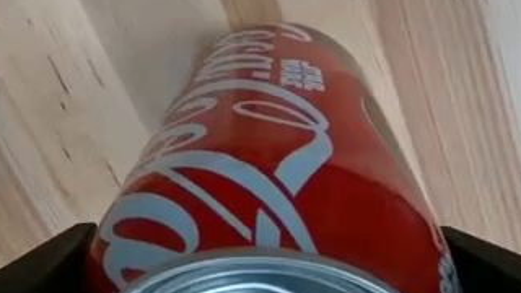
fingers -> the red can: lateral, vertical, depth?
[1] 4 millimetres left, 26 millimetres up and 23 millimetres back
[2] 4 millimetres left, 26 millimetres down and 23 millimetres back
1
